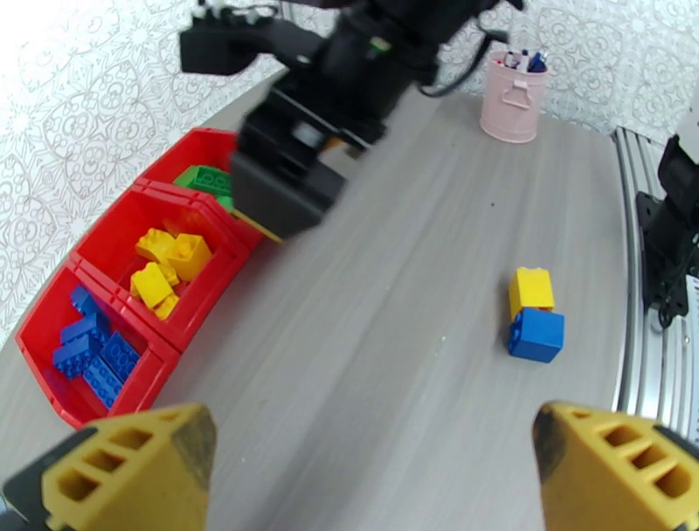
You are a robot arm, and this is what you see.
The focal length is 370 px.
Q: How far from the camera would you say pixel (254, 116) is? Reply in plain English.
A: 6.6 inches, roughly.
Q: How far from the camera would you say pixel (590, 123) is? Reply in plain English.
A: 22.1 inches, roughly.
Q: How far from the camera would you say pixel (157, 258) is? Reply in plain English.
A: 14.0 inches, roughly.
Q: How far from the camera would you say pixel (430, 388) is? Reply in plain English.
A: 10.9 inches, roughly.
